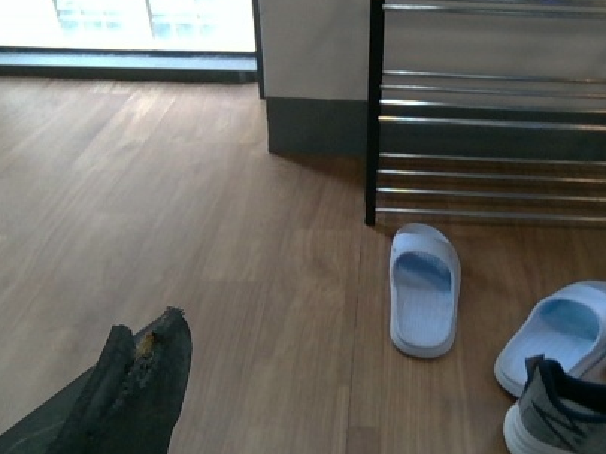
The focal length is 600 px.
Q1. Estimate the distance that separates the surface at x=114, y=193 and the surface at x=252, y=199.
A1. about 25.3 cm

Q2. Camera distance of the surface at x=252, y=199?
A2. about 104.2 cm

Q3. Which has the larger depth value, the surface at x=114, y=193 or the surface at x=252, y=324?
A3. the surface at x=114, y=193

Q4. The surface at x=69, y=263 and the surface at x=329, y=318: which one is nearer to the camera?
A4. the surface at x=329, y=318

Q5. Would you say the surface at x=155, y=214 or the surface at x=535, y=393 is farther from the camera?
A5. the surface at x=155, y=214

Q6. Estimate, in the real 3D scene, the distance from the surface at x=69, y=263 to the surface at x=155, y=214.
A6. about 16.0 cm

